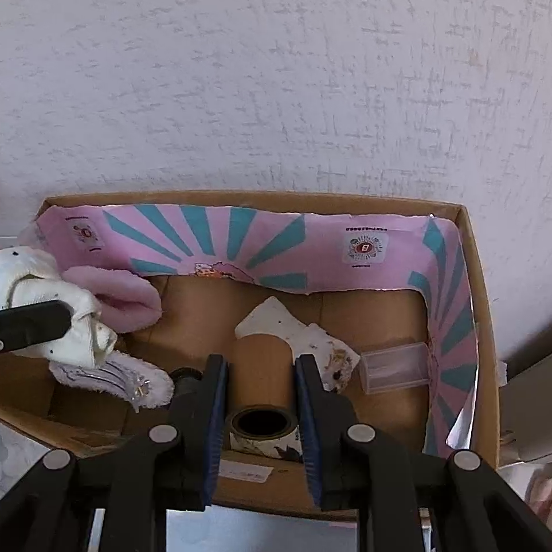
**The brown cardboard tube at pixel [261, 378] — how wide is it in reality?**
0.8 inches.

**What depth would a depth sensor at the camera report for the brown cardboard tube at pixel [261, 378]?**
4.3 inches.

